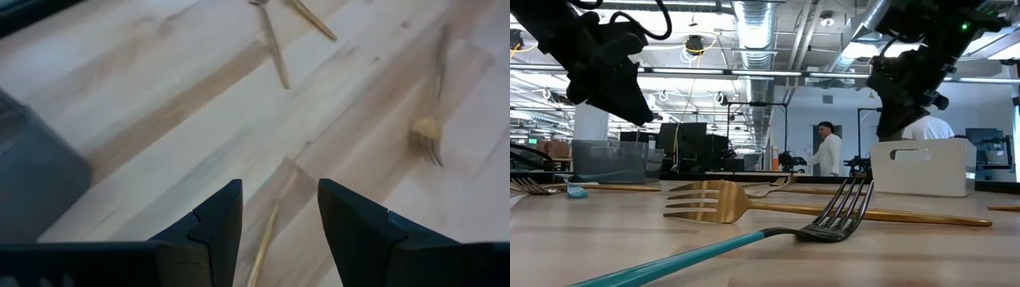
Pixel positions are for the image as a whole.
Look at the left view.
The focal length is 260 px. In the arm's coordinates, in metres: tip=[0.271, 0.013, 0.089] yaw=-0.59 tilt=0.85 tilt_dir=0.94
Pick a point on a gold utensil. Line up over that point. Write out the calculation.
Gold utensil: at (263, 243)
Spot straight below the gripper: (266, 233)
Gap right in the picture ≈ -0.002 m
Gap up in the picture ≈ -0.007 m
Picture right, in the arm's axes = (cos(yaw), sin(yaw)) = (cos(-0.59), sin(-0.59)) = (0.831, -0.556)
Picture up, in the arm's axes = (-sin(yaw), cos(yaw)) = (0.556, 0.831)
Move = gap right * picture right + gap up * picture up = -0.002 * (0.831, -0.556) + (-0.007) * (0.556, 0.831) = (-0.006, -0.005) m
New position = tip + move = (0.271, 0.013) + (-0.006, -0.005) = (0.265, 0.008) m
Length of the move = sqrt((-0.006)^2 + (-0.005)^2) = 0.008 m
Lined up to begin with (within 0.02 m)? 0.008 < 0.02, so yes
